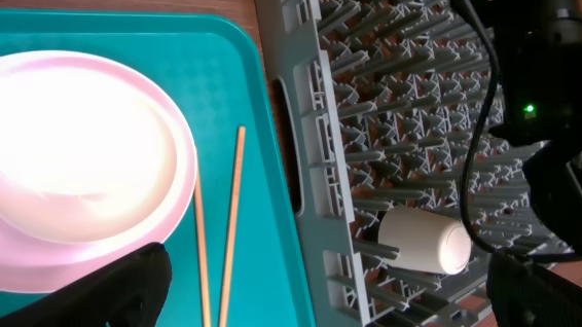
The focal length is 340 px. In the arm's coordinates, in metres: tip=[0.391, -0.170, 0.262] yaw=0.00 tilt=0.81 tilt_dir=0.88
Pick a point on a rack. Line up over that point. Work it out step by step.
Rack: at (339, 162)
Going straight down, the gripper lands at: (175, 209)
Error right in the image ≈ 0.122 m
Error up in the image ≈ 0.043 m
Image right, in the arm's axes = (cos(yaw), sin(yaw)) = (cos(0.00), sin(0.00)) = (1.000, 0.000)
Image up, in the arm's axes = (-sin(yaw), cos(yaw)) = (0.000, 1.000)
Move = error right * image right + error up * image up = 0.122 * (1.000, 0.000) + 0.043 * (0.000, 1.000) = (0.122, 0.043) m
Target = tip + move = (0.391, -0.170) + (0.122, 0.043) = (0.513, -0.127) m
Length of the move = sqrt(0.122^2 + 0.043^2) = 0.129 m
Lined up to begin with (within 0.02 m)? 0.129 >= 0.02, so no
